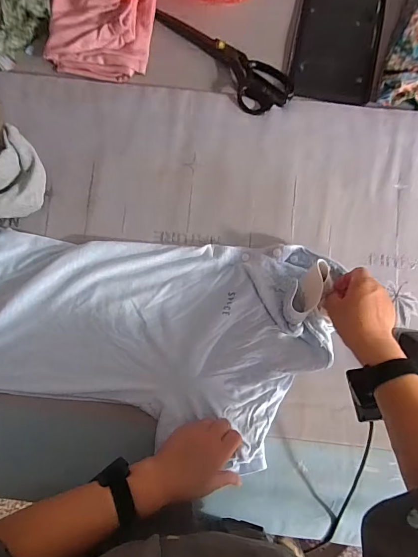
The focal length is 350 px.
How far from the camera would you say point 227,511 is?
47.4cm

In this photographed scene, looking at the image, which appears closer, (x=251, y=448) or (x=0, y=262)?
(x=251, y=448)

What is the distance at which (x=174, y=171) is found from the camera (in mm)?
622

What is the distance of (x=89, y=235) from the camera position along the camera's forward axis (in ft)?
1.940

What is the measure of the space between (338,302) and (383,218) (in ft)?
0.712

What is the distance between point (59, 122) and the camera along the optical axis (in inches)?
25.10

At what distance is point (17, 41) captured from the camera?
26.89 inches

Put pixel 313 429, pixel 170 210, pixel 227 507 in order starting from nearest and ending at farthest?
1. pixel 227 507
2. pixel 313 429
3. pixel 170 210

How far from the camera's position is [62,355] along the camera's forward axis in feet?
1.729

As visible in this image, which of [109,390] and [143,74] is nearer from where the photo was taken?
[109,390]

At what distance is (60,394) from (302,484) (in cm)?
39.7

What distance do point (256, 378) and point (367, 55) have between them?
602mm

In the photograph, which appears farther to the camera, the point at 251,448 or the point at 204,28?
the point at 204,28

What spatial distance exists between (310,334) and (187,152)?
1.178 ft

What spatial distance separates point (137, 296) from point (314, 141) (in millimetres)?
386

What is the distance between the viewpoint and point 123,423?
495 mm

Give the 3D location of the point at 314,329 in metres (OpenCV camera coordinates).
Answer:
(0.154, 0.082, 0.527)

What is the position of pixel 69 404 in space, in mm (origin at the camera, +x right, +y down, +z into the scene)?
(-221, 202, 513)

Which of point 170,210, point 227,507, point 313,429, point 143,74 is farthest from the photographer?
point 143,74

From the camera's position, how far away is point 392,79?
65.1 centimetres

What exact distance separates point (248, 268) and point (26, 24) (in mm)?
585

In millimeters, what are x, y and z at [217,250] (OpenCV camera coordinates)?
(11, -36, 567)

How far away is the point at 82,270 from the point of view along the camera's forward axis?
0.552 meters
